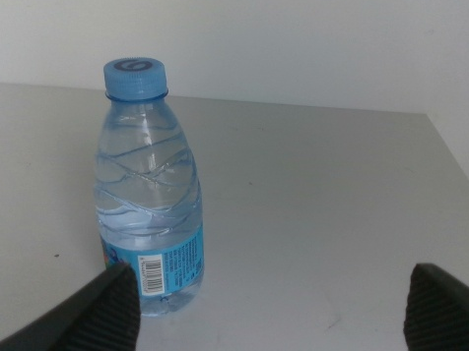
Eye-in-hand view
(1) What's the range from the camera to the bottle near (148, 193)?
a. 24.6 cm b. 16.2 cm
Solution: a.
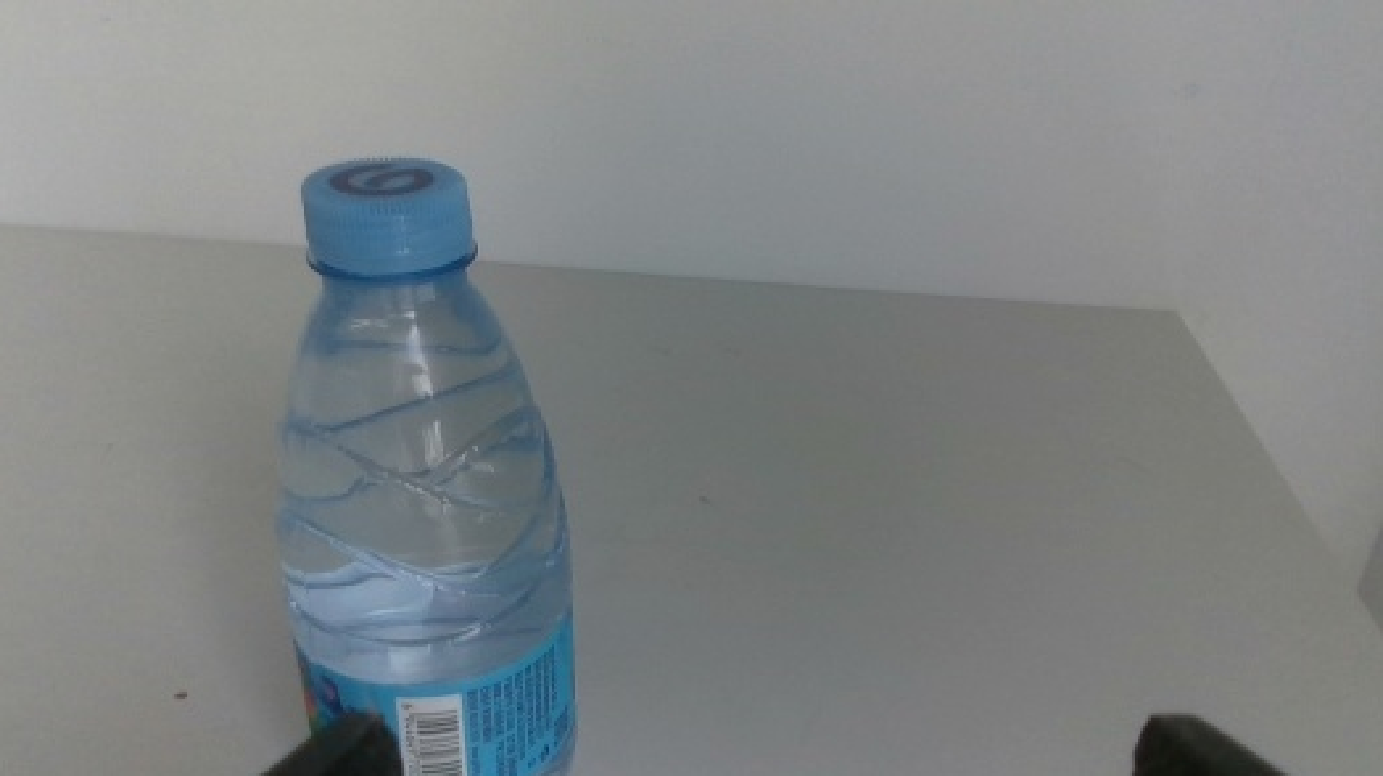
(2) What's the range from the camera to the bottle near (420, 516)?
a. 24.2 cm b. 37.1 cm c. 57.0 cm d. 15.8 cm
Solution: a.
